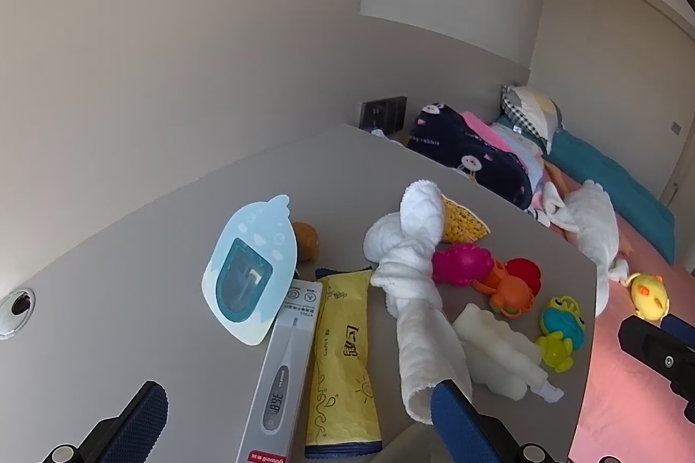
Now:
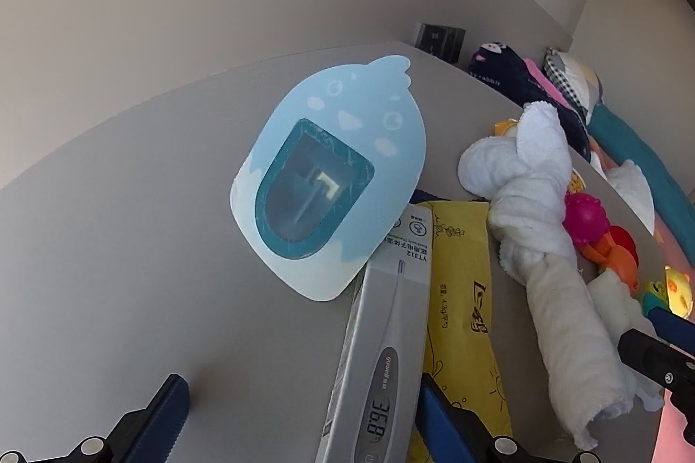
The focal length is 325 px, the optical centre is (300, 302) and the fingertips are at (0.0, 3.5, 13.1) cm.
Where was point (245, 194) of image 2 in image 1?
[210, 284]
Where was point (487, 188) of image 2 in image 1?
[379, 256]
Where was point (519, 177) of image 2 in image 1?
[394, 247]
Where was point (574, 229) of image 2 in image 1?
[455, 274]
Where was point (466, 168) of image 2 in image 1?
[367, 243]
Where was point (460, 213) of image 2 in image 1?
[345, 282]
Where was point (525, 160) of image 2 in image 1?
[406, 230]
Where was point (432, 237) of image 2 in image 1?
[321, 301]
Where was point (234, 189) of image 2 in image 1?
[204, 281]
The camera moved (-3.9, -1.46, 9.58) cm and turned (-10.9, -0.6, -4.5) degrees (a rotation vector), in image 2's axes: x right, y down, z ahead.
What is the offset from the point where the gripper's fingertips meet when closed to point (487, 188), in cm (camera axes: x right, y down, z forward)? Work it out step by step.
Match in image 1: (379, 256)
Lens distortion: too large to triangulate
Estimated depth ≈ 17.0 cm
Right of the camera ≈ 11.7 cm
Down from the camera ≈ -7.1 cm
From the fingertips = (right, down, depth) - fingertips = (11.7, -7.1, 17.0) - (0.0, 3.5, 13.1) = (11.7, -10.6, 3.9) cm
Between the fingers? no
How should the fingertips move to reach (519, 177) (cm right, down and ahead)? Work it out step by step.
Match in image 1: (394, 247)
Lens distortion: too large to triangulate
Estimated depth ≈ 13.6 cm
Right of the camera ≈ 11.8 cm
Down from the camera ≈ -6.7 cm
From the fingertips = (right, down, depth) - fingertips = (11.8, -6.7, 13.6) - (0.0, 3.5, 13.1) = (11.8, -10.2, 0.5) cm
Between the fingers? no
